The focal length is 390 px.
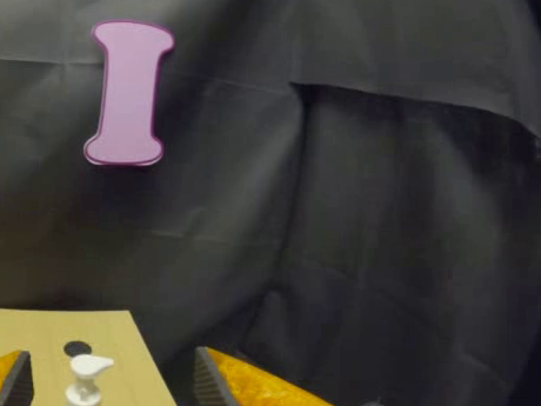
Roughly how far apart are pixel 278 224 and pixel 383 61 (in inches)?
20.22

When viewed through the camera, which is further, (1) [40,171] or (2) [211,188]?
(2) [211,188]

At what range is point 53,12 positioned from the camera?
1.923ft

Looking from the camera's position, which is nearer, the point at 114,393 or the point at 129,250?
the point at 114,393

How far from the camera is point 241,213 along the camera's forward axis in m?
0.91

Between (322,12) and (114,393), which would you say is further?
(322,12)

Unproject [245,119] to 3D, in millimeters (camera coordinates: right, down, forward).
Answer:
(-49, -215, 874)

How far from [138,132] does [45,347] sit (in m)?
0.52

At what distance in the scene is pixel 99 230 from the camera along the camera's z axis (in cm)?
73.2

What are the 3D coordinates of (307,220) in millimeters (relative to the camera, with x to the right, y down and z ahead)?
(94, 46, 966)

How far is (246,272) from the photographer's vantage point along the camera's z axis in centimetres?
96.7

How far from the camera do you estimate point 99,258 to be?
0.75 m

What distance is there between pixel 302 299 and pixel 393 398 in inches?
14.69

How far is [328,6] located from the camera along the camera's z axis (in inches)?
34.29

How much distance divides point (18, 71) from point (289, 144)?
0.63 meters

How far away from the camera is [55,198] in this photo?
66.4 cm

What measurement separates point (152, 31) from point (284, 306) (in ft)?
2.62

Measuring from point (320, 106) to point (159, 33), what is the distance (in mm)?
433

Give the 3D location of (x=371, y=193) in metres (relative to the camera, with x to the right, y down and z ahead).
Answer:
(0.231, -0.025, 0.856)

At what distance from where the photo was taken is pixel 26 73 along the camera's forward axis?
0.59 metres

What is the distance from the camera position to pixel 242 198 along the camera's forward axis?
90.3cm
